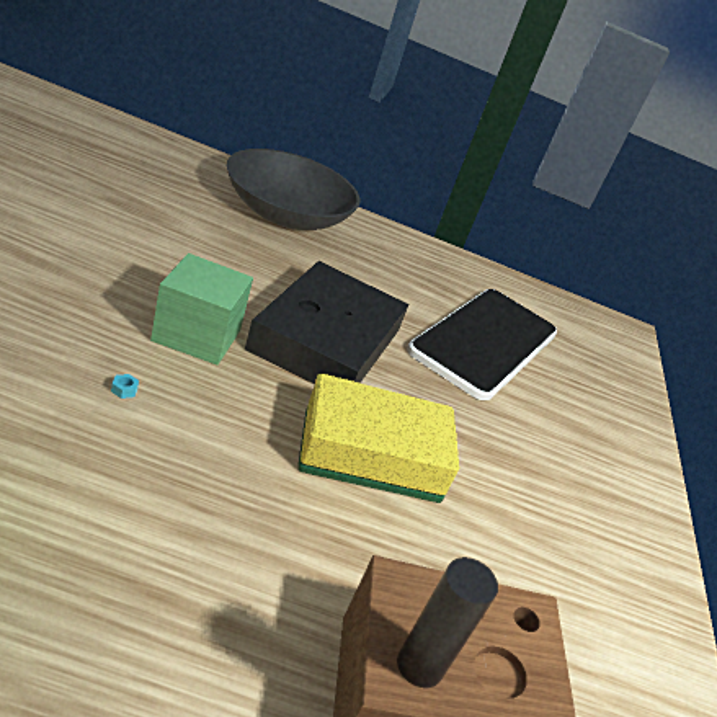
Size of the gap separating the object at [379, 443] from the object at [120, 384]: 3.8 inches
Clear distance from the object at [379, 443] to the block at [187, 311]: 2.5 inches
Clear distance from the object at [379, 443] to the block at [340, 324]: 0.7 inches
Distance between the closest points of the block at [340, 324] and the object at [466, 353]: 0.5 inches
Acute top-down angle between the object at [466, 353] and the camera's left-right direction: 55 deg
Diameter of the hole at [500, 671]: 0.9 inches
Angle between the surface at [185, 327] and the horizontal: 90 deg
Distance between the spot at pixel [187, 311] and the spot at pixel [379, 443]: 5.7 inches
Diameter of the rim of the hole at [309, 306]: 0.6 inches
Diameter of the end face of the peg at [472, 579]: 0.8 inches
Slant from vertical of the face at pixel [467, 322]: 90 deg
